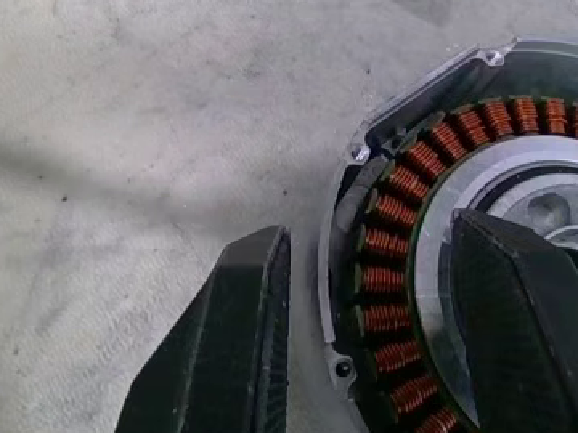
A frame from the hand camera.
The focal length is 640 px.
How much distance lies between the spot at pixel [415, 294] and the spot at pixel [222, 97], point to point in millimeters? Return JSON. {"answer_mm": 58}
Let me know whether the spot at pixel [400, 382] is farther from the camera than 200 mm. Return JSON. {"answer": false}
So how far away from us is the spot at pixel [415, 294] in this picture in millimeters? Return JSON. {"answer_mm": 102}
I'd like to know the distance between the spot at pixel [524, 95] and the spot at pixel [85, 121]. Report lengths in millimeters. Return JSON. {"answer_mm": 88}
